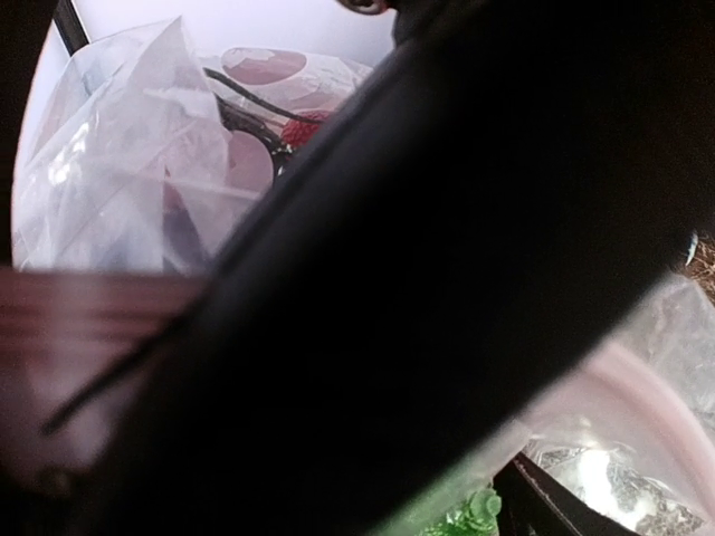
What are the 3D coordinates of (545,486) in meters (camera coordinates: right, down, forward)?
(0.043, 0.047, 0.067)

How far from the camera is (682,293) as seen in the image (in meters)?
0.142

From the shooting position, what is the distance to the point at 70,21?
42.7cm

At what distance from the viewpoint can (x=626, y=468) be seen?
104mm

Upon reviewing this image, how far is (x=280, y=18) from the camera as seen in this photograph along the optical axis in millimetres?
438

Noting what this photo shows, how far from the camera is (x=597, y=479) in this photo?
105mm

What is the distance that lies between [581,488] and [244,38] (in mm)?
593

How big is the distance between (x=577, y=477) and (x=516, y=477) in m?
0.061

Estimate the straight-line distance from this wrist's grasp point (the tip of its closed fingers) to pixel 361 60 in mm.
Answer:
497

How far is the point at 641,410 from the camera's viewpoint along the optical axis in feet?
0.384

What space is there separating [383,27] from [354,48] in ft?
0.163

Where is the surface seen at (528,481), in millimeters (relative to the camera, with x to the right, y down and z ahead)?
(41, 48, 70)

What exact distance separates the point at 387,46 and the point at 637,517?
0.522 m

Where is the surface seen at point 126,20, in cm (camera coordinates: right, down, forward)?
(-35.2, -39.7, 45.0)

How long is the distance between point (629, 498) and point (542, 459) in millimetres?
40

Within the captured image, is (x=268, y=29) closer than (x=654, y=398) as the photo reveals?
No

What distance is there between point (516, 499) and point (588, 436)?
6.9 centimetres

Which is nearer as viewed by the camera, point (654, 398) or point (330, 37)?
point (654, 398)

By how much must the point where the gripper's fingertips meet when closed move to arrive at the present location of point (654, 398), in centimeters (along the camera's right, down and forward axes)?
(12.6, 0.0, 2.6)

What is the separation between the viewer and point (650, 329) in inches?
5.48

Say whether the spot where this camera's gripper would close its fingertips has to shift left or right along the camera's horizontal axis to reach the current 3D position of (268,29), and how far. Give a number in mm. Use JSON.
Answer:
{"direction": "left", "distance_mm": 112}

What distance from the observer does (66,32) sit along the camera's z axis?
1.412 ft

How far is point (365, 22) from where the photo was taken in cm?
42.4
